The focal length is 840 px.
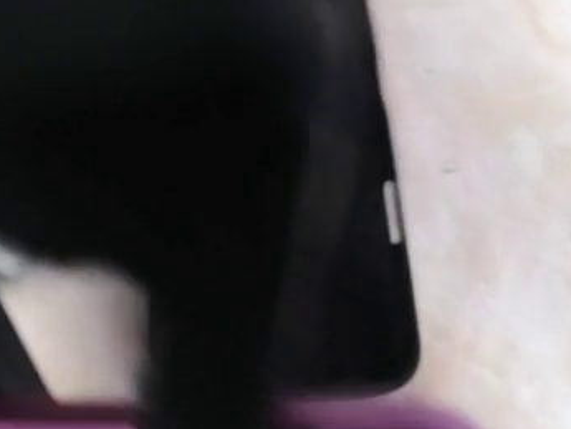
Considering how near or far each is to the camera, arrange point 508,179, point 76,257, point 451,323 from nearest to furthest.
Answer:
point 76,257 < point 451,323 < point 508,179

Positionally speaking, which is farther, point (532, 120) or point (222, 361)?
point (532, 120)

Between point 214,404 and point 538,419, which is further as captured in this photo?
point 538,419

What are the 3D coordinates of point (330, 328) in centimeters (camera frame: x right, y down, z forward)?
(1.2, 3.2, 23.5)

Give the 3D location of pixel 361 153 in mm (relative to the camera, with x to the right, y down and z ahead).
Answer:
(23, -19, 259)

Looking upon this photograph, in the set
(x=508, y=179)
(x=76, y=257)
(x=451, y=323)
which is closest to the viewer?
(x=76, y=257)

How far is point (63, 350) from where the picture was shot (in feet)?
0.68

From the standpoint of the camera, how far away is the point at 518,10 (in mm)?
317

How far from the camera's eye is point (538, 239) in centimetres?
28.1

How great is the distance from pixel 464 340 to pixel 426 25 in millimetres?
112

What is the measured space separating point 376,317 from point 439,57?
4.01 inches

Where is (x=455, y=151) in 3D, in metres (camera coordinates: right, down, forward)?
(0.057, -0.021, 0.279)

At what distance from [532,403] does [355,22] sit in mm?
136

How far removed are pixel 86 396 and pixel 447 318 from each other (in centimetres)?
11.1

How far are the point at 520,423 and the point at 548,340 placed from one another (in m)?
0.03

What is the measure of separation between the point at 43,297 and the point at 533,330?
153 millimetres

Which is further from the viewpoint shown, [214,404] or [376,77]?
[376,77]

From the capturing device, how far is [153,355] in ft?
0.19

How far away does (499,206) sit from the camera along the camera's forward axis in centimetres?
27.9

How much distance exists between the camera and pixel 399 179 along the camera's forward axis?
26.6cm

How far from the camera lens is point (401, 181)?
0.27 m

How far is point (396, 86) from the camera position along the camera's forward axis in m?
0.28

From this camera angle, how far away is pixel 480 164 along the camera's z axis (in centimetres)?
28.2
